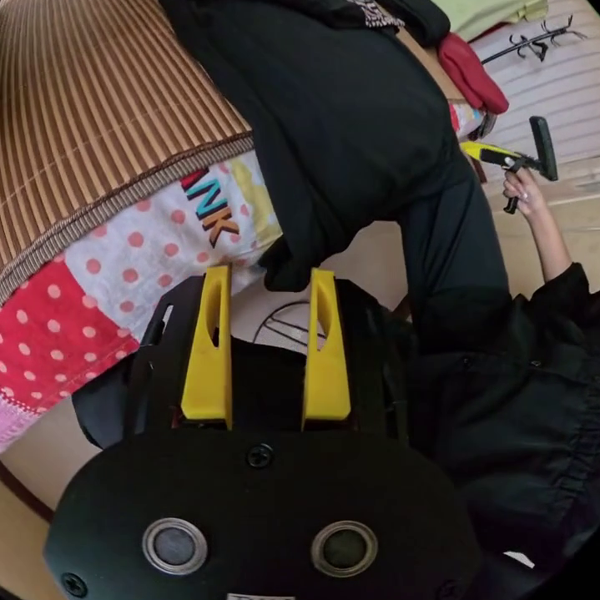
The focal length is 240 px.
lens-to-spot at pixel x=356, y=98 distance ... 21.0 centimetres
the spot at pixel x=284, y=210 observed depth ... 19.1 centimetres
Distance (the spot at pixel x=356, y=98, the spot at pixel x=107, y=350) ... 36.3 centimetres
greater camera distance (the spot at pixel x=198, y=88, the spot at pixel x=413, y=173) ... the spot at pixel x=413, y=173
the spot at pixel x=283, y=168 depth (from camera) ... 17.7 centimetres
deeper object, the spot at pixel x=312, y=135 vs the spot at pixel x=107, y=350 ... the spot at pixel x=312, y=135
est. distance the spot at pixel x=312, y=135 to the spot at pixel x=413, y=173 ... 20.8 centimetres
